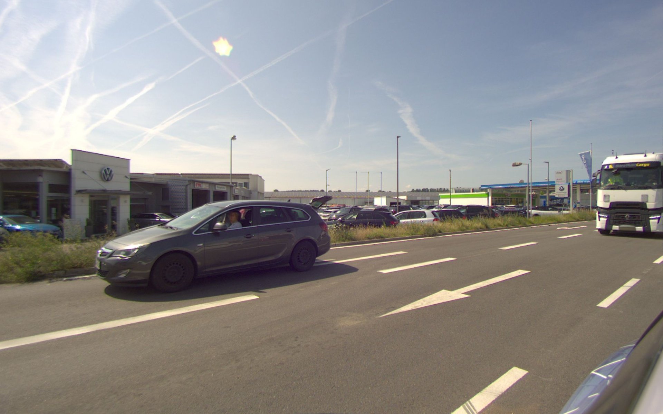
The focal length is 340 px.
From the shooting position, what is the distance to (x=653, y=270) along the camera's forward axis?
25.2 ft

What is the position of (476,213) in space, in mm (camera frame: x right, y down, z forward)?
(9780, 640, 22408)

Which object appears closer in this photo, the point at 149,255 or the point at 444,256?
the point at 149,255

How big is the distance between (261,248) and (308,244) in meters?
1.15

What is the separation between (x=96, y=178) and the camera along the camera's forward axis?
21340 millimetres

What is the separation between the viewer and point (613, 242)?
13040 millimetres

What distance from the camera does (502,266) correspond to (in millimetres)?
8060

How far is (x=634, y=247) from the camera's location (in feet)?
38.1

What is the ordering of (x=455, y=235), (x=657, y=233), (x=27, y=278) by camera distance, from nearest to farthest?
(x=27, y=278) → (x=455, y=235) → (x=657, y=233)

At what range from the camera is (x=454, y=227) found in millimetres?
16556

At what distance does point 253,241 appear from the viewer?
6.51 metres

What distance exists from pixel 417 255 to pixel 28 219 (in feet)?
63.0

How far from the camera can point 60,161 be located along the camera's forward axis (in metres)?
21.2

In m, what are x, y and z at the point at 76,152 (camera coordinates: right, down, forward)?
(-14.55, -2.81, 19.89)

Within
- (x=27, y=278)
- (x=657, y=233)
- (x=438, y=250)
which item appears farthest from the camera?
(x=657, y=233)

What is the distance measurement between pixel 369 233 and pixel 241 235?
23.7 feet

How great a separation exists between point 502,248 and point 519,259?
2269mm

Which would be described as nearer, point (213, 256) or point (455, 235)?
point (213, 256)

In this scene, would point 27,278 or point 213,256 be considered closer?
point 213,256

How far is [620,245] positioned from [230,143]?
38.1 m

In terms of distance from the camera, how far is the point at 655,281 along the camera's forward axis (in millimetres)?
6615

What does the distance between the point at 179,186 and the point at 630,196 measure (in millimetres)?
32103

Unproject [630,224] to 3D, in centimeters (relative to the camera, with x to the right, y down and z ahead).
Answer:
(1404, 95, 1586)
